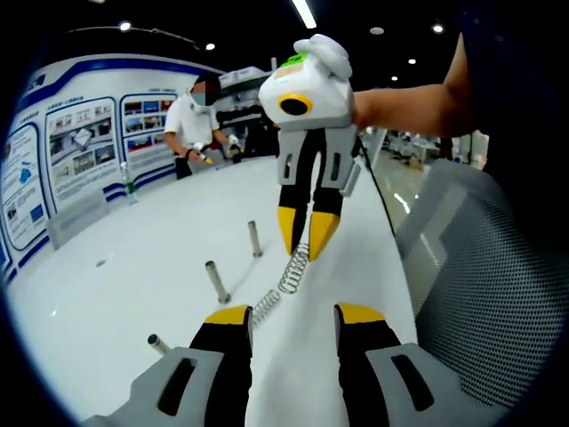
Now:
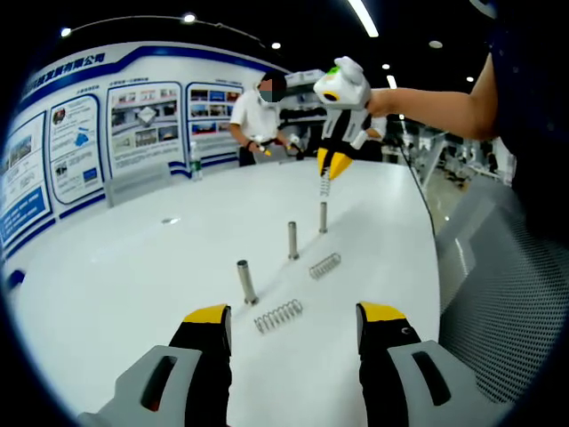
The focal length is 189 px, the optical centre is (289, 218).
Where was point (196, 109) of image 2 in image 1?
[130, 124]
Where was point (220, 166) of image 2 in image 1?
[158, 182]
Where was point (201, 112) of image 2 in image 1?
[135, 126]
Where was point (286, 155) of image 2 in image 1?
[223, 159]
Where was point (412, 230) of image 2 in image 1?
[366, 230]
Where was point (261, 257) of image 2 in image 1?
[191, 300]
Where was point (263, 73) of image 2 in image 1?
[196, 76]
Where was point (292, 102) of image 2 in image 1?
[227, 103]
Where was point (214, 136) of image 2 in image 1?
[150, 150]
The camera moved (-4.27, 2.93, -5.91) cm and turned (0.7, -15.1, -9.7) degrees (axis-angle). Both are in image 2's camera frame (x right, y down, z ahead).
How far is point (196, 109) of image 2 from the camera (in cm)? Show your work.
Match in image 1: (130, 124)
Lens distortion: too large to triangulate
Depth ≈ 185.1 cm
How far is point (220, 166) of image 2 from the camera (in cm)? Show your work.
Match in image 1: (158, 182)
Lens distortion: too large to triangulate
Depth ≈ 242.7 cm
